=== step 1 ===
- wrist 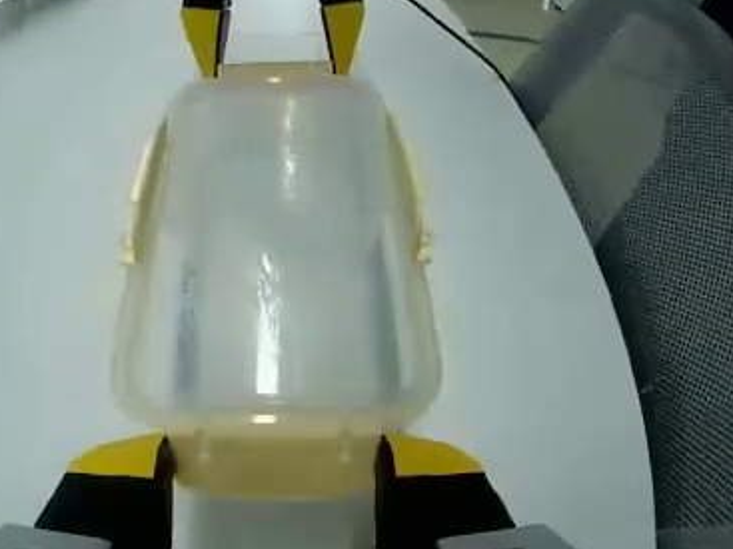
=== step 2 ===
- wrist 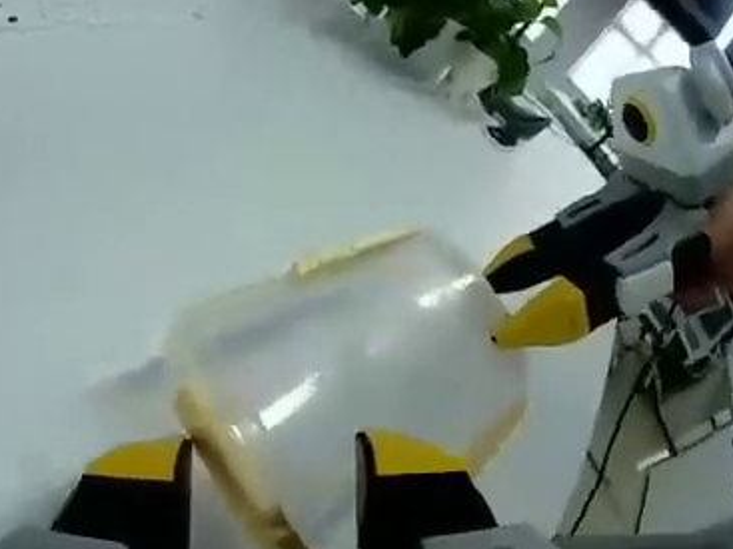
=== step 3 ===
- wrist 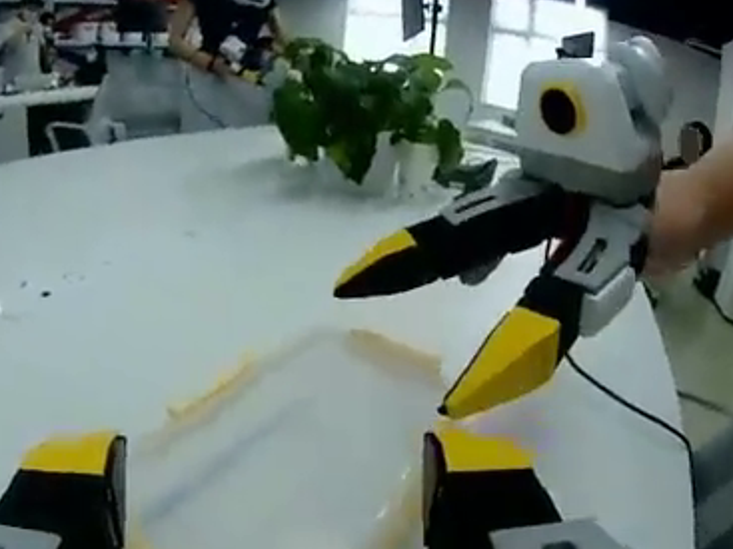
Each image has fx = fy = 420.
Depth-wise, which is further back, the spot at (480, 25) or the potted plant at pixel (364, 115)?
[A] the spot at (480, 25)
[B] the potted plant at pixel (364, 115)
[A] the spot at (480, 25)
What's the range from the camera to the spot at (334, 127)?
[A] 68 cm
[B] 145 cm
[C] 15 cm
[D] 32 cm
[A] 68 cm
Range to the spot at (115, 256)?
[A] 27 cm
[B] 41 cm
[B] 41 cm
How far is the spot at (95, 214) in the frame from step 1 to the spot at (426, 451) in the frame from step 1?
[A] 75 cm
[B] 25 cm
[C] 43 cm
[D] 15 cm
[B] 25 cm
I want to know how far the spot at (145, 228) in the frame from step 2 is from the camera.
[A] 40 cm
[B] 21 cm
[B] 21 cm
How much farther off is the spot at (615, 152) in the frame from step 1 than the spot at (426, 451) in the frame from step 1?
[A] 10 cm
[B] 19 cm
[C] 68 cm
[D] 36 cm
[B] 19 cm
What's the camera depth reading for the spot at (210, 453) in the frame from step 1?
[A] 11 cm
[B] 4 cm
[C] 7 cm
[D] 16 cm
[A] 11 cm
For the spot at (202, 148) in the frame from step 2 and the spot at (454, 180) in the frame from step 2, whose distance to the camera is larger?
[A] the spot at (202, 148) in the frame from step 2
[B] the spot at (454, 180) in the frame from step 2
[B] the spot at (454, 180) in the frame from step 2
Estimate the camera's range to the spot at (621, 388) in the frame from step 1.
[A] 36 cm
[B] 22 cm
[B] 22 cm
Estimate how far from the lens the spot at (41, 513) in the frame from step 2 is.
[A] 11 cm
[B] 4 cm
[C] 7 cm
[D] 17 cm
[A] 11 cm
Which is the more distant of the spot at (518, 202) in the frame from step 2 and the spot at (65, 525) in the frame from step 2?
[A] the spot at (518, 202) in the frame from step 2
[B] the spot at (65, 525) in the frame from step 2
[A] the spot at (518, 202) in the frame from step 2
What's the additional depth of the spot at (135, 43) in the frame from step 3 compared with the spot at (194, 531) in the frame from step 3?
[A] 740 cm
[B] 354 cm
[B] 354 cm
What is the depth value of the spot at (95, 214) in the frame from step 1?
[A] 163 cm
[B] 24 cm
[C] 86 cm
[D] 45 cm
[B] 24 cm
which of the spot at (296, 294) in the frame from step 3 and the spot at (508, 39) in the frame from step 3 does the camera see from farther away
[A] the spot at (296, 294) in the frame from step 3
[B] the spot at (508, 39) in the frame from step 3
[B] the spot at (508, 39) in the frame from step 3
